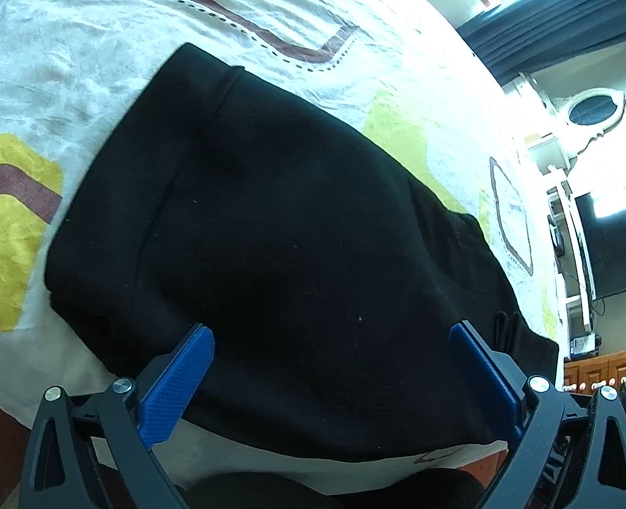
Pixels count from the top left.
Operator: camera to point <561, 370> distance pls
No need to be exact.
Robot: About 61 centimetres.
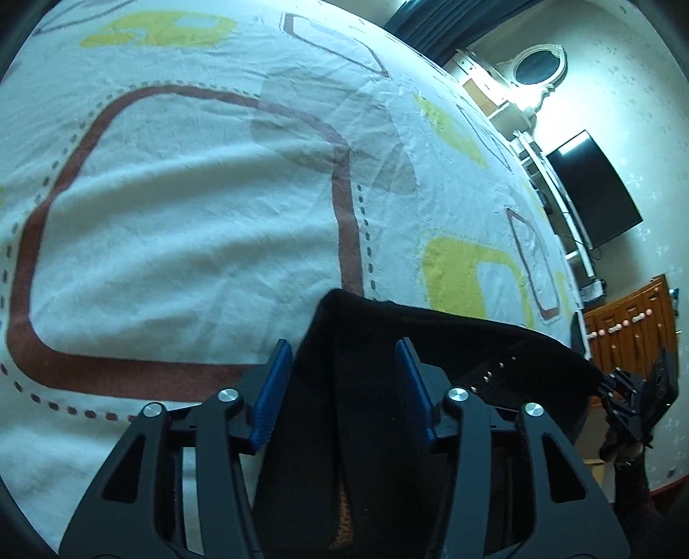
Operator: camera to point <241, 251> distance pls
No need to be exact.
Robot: About 13 centimetres.
